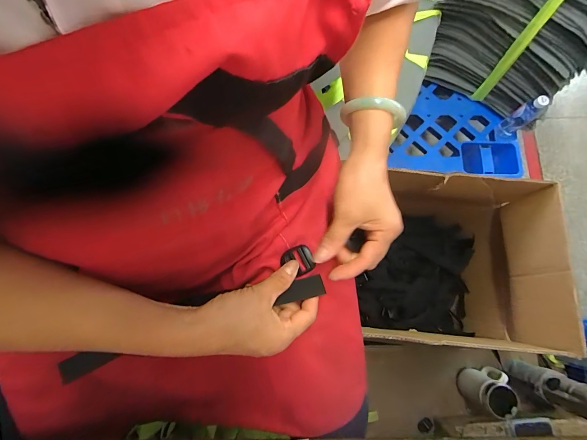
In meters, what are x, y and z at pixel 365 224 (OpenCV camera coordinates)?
(0.073, 0.005, 0.297)

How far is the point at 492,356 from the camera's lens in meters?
0.810

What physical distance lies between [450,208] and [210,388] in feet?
2.943

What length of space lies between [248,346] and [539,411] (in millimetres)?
963

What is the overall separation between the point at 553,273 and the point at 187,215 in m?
0.710

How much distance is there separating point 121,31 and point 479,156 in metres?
1.158

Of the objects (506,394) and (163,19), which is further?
(506,394)

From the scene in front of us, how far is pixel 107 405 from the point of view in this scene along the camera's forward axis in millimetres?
378

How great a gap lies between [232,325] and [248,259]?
78mm

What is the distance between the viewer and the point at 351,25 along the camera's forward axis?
17.5 centimetres

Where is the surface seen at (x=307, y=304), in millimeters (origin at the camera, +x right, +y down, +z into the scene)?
(15, 91, 314)

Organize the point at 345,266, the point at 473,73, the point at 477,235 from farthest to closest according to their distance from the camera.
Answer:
the point at 473,73, the point at 477,235, the point at 345,266

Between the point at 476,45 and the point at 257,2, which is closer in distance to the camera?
the point at 257,2

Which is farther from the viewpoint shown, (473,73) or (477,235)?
(473,73)

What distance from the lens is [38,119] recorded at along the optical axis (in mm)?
148

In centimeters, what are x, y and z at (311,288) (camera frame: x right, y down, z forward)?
(2.0, 7.7, 32.8)

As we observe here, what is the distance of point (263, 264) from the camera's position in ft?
1.068

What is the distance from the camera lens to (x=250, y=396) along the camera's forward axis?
1.264 ft

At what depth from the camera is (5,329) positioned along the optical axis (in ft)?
0.733

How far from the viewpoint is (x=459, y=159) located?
1.014 m

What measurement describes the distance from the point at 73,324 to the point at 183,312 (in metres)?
0.089

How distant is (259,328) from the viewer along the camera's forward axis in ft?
0.888

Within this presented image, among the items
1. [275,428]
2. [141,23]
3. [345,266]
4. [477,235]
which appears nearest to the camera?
[141,23]
